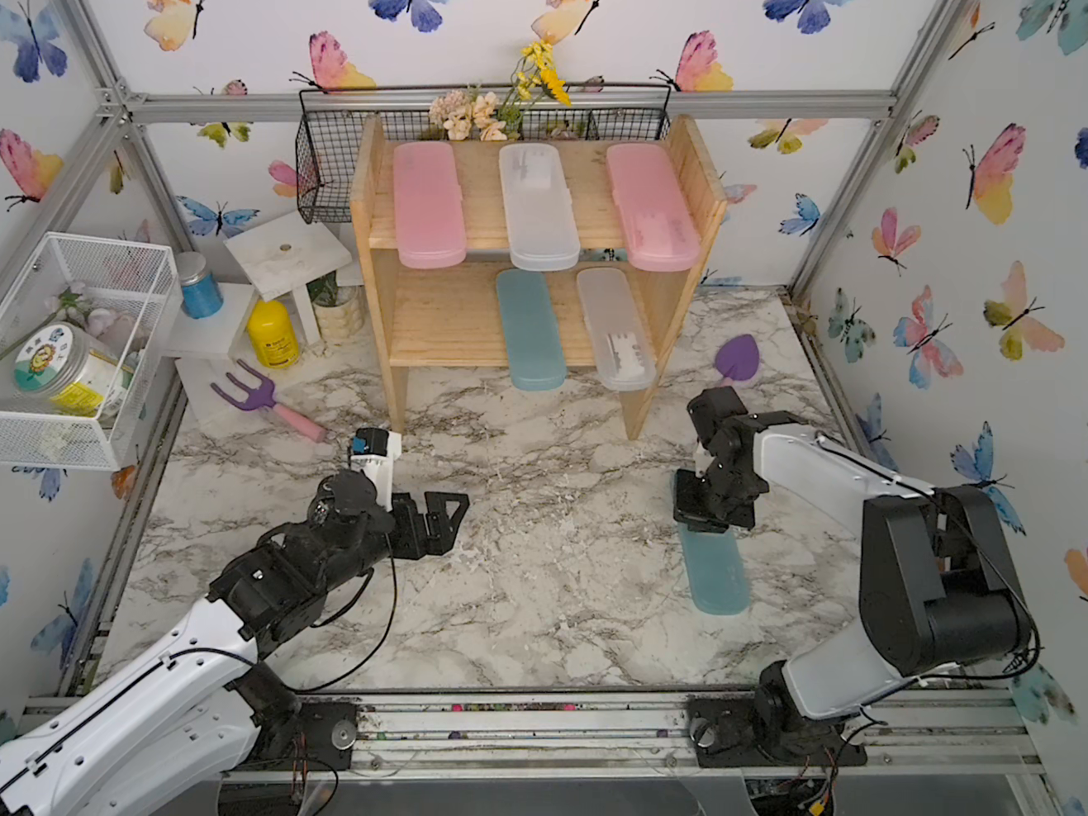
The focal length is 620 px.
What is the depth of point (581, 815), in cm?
71.4
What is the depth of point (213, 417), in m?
1.047
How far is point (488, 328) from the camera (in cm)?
89.6
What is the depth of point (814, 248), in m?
1.180
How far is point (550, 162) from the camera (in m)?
0.759
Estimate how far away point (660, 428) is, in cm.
103.6
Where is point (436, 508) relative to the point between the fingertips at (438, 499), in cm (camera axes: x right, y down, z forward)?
0.4, -1.4, -9.8
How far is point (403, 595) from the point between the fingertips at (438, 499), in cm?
18.6
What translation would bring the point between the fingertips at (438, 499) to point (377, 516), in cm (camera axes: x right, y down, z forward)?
-4.8, -2.7, -18.3
